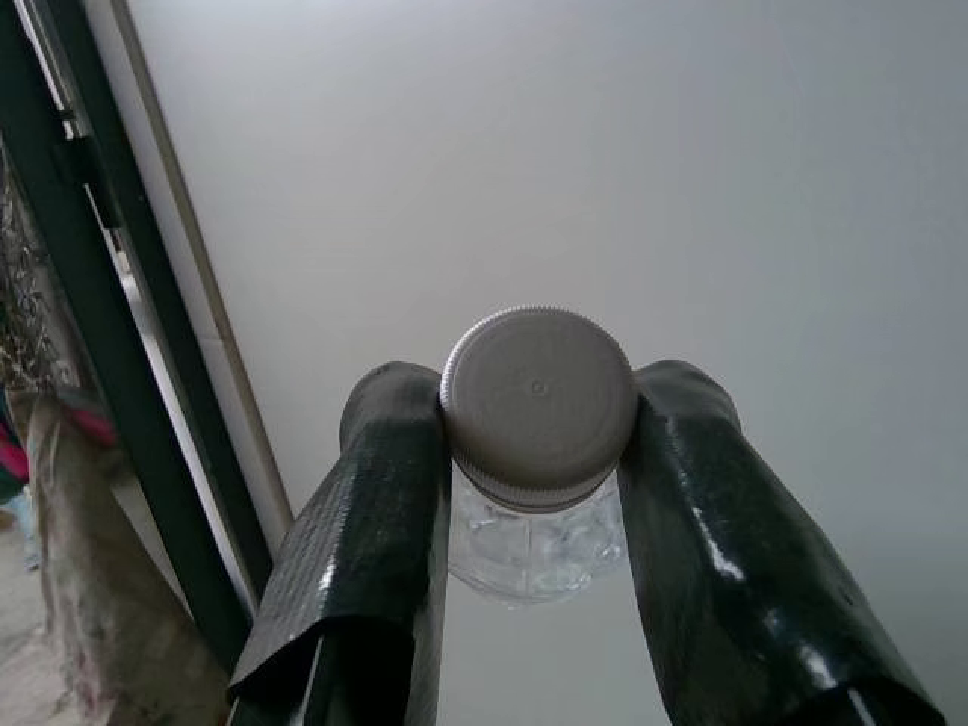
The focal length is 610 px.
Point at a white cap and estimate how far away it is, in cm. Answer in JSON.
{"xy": [539, 400], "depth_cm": 8.7}
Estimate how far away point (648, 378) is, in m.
0.09
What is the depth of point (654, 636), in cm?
7.7
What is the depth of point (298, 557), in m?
0.06
